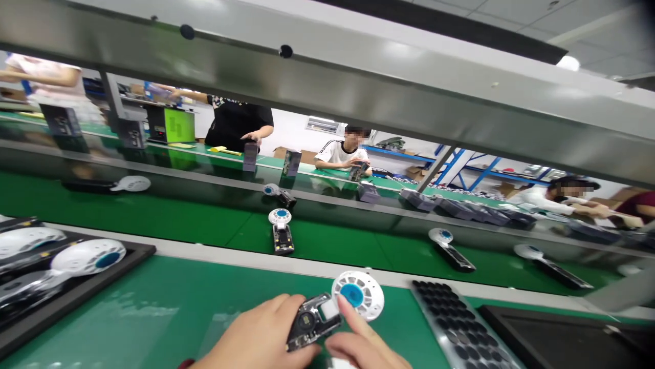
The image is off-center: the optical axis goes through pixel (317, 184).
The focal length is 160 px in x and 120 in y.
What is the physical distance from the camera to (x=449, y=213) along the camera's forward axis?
90.5 centimetres

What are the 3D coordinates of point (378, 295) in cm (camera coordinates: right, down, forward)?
(7.4, 17.7, 19.4)

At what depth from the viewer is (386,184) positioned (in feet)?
4.053

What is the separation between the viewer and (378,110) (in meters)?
1.054

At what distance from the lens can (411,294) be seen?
333 millimetres

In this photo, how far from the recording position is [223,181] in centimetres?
71.3

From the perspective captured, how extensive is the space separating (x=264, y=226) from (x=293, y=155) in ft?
1.950

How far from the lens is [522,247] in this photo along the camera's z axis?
601 mm

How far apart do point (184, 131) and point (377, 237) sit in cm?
159.2

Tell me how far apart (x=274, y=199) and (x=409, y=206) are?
77.9cm

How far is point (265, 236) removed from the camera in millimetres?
419

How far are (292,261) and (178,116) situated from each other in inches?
57.97

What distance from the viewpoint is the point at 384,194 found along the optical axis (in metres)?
1.102

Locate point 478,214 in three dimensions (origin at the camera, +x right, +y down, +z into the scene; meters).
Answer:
(0.891, 0.212, 0.887)

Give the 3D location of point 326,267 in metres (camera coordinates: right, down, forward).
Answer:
(0.022, 0.240, 0.357)

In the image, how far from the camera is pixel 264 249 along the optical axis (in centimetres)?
37.6
